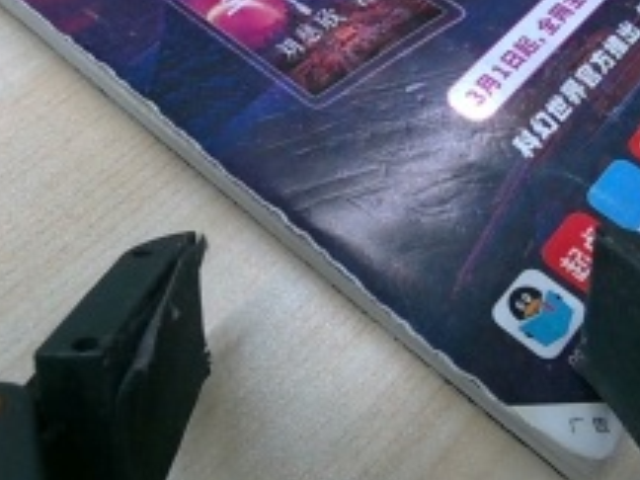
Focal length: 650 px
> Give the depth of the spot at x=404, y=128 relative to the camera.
12.4 cm.
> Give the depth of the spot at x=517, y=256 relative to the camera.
11.0 cm.
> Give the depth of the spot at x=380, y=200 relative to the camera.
11.7 cm.
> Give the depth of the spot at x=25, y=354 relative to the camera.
11.5 cm.
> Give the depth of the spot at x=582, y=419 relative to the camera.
9.8 cm.
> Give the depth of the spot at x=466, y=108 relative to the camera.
12.6 cm.
